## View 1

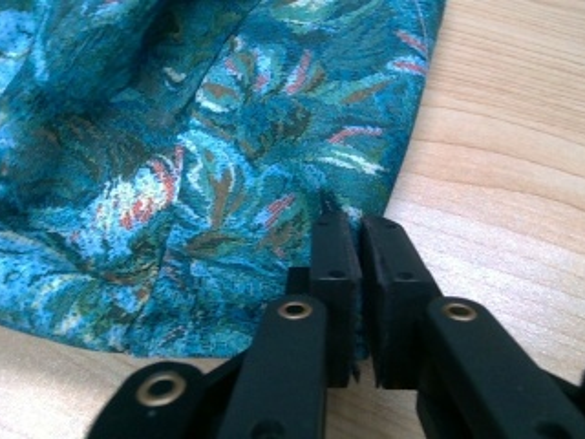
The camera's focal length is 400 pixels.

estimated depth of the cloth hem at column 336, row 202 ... 100 millimeters
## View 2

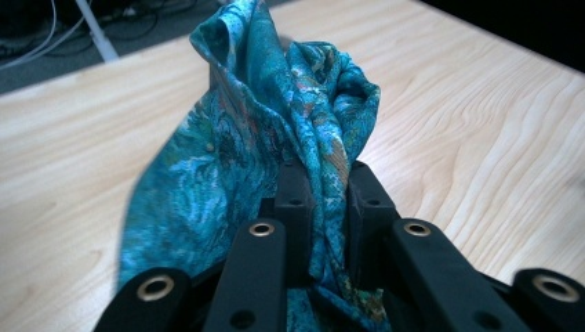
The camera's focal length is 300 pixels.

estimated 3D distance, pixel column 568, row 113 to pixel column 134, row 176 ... 426 millimeters
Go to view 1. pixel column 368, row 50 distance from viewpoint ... 135 millimeters
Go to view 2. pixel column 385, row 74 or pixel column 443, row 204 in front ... Pixel column 443, row 204
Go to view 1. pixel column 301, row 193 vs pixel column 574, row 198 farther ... Pixel column 574, row 198
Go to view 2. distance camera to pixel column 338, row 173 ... 89 millimeters
